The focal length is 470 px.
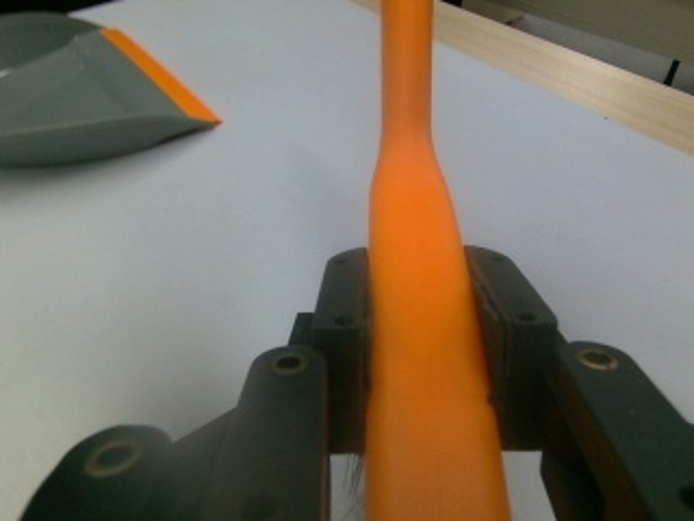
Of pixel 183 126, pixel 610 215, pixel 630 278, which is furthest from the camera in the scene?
pixel 183 126

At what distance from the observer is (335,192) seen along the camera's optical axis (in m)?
0.229

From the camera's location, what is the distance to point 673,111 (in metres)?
0.290

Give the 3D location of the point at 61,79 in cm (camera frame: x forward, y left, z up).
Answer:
(32.7, 19.2, 12.2)

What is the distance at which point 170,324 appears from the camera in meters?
0.183

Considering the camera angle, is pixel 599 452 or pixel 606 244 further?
pixel 606 244

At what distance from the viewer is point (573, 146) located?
239 millimetres

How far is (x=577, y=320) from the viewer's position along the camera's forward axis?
16.9 cm

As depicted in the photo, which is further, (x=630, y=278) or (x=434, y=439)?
(x=630, y=278)

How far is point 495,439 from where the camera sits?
73 millimetres

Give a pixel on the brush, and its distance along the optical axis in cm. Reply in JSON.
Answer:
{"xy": [423, 326], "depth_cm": 8.3}

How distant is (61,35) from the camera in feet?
1.157

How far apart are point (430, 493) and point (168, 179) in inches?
8.62

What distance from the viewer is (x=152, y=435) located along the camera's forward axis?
0.207 feet

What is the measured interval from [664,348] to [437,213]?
0.120 metres

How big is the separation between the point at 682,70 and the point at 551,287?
1.751m

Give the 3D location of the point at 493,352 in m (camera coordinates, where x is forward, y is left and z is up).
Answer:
(0.078, -0.025, -0.016)

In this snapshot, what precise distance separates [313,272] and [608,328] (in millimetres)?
114
